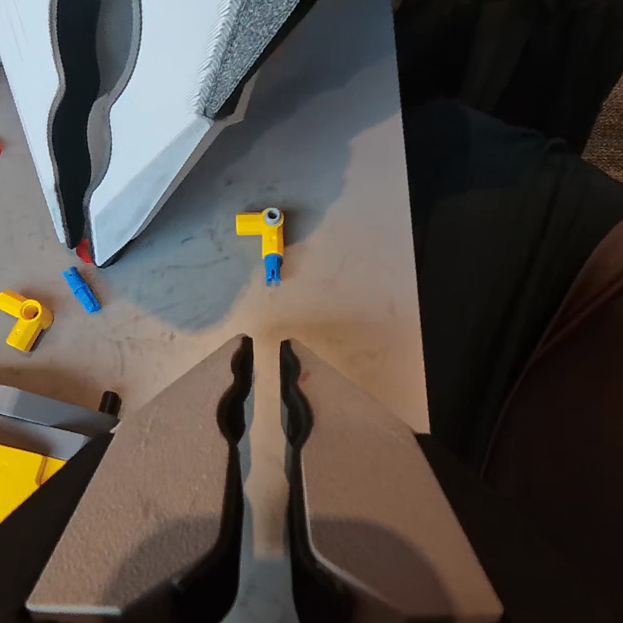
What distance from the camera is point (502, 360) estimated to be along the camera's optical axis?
0.858 feet

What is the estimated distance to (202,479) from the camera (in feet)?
0.259

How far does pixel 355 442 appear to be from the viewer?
9.1 centimetres

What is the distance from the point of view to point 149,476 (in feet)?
0.258

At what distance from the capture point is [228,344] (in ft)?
0.408

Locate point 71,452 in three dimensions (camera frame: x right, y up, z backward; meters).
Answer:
(-0.068, -0.041, -0.124)

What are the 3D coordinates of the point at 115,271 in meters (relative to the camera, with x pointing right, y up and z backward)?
(-0.067, 0.011, -0.161)

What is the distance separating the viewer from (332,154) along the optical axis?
18.7 centimetres

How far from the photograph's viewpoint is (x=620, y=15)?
0.615 metres

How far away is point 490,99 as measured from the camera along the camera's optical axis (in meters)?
0.642

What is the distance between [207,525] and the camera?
0.070m
